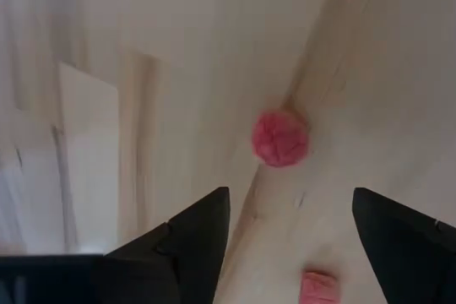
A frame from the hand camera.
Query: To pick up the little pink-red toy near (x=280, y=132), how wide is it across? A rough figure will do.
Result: Around 0.03 m.
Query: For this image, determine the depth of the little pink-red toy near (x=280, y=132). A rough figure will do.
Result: Around 0.13 m.
